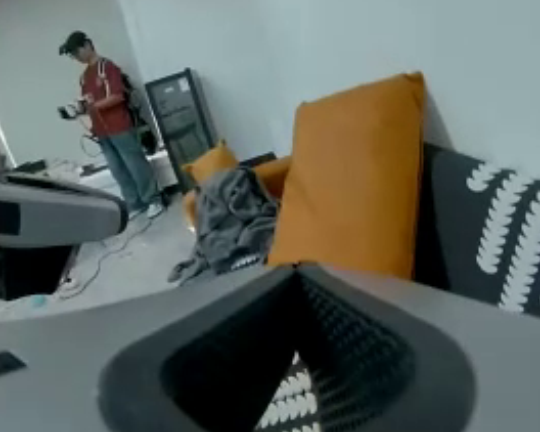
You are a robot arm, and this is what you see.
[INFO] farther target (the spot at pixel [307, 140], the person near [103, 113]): The person near [103, 113]
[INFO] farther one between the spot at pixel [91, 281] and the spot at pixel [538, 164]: The spot at pixel [91, 281]
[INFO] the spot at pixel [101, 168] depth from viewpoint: 2.86 meters
